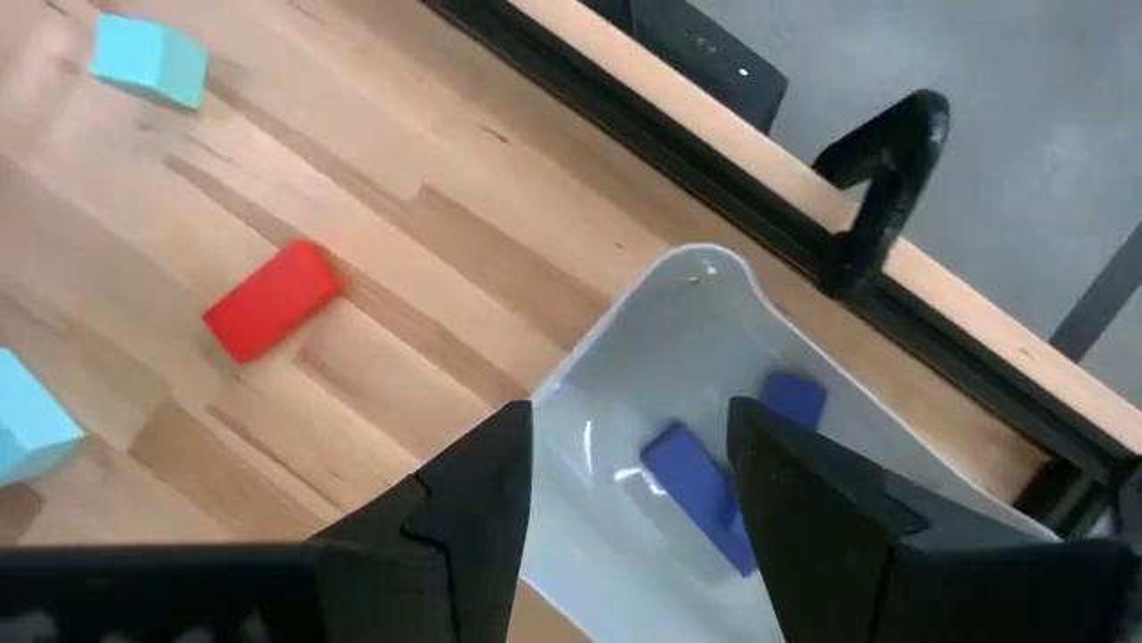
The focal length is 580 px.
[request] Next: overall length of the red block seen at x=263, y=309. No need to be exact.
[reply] 0.06 m
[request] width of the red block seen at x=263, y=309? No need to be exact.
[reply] 0.03 m
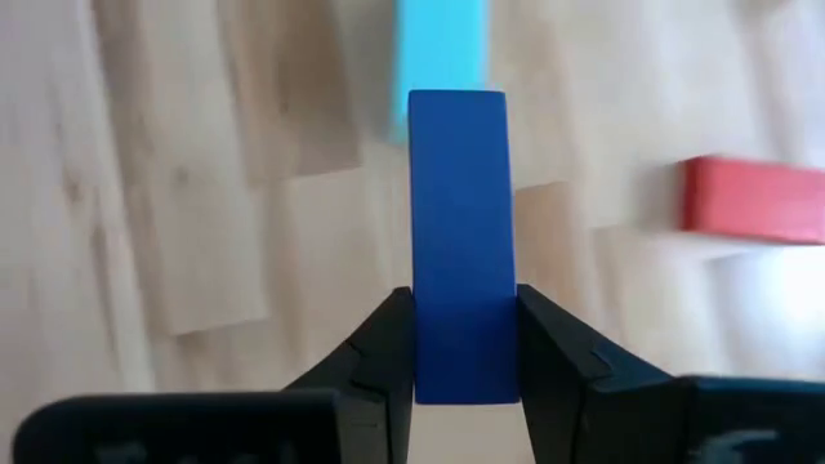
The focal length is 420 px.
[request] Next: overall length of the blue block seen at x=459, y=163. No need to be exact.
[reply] 0.07 m
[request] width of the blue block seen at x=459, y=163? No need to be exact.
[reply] 0.02 m
